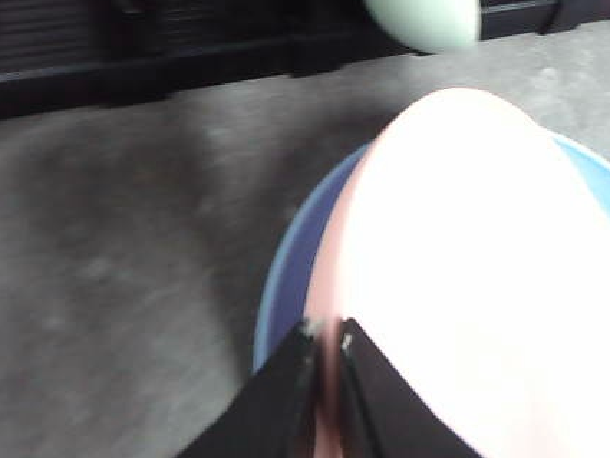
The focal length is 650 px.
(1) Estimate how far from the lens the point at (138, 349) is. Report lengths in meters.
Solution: 0.225 meters
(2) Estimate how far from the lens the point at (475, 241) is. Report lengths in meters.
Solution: 0.192 meters
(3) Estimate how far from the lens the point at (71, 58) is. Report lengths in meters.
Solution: 0.228 meters
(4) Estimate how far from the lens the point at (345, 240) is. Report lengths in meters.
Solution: 0.122 meters
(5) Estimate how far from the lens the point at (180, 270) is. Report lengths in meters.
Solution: 0.237 meters
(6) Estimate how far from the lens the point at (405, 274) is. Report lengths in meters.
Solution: 0.158 meters
